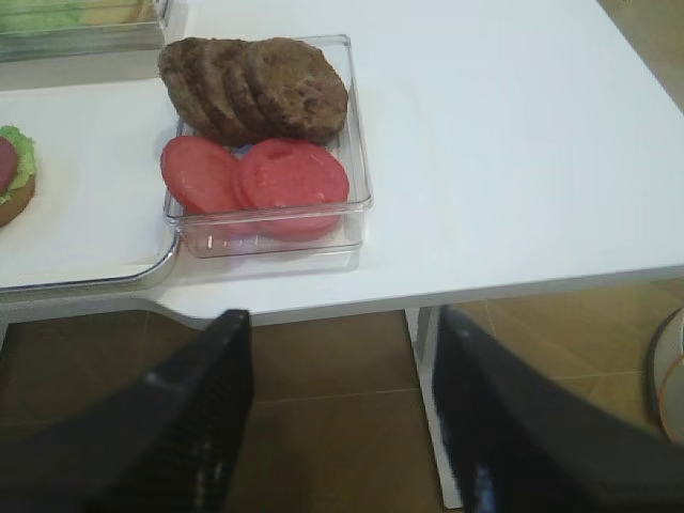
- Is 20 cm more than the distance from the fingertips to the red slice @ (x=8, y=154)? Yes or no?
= no
